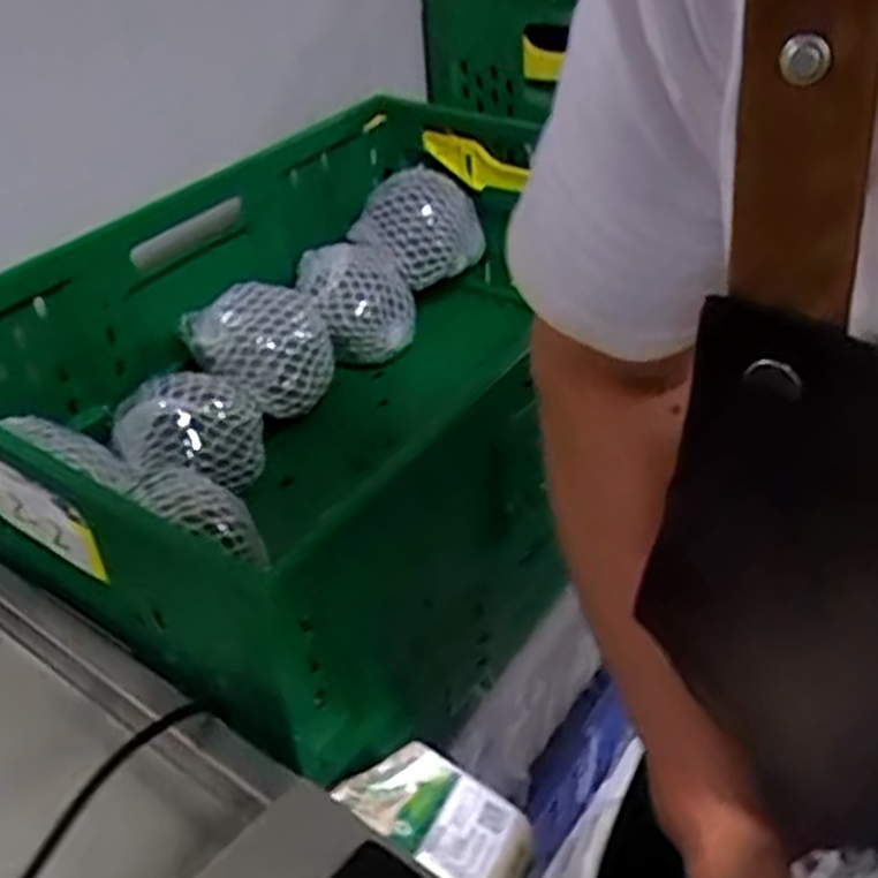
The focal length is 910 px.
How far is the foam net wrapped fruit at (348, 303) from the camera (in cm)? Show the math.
Edge pixels: (326, 245), (391, 359)
Real span ≈ 13.2 cm
Span in pixels = √((391 - 326)² + (359 - 245)²) = 131 px
Distance from the camera = focal length · real span / span in pixels = 910 · 13.2 / 131 = 91.7 cm
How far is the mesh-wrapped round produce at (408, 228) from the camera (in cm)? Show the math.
Edge pixels: (375, 187), (474, 265)
Real span ≈ 13.0 cm
Span in pixels = √((474 - 375)² + (265 - 187)²) = 126 px
Distance from the camera = focal length · real span / span in pixels = 910 · 13.0 / 126 = 93.9 cm
